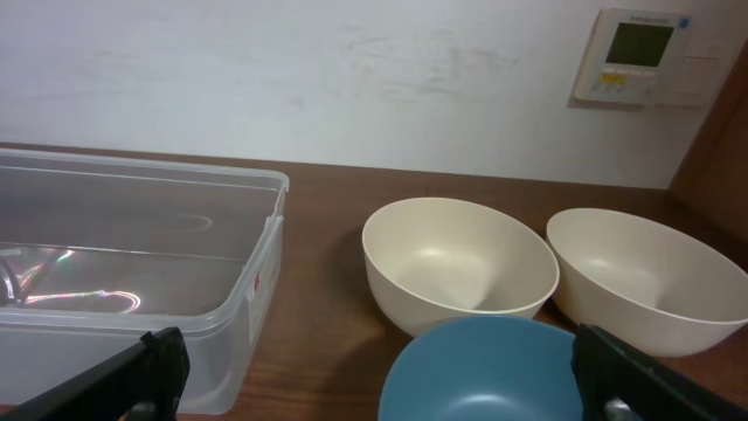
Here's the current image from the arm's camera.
1. Across and up/down, how far is the blue bowl located at column 491, row 374 from where the TCP is pointing (cm)?
8.4cm to the right, 14.5cm down
2. In gripper-forward terms, how far away is the blue bowl located at column 491, row 374 from the tips (cm)?
12.2cm
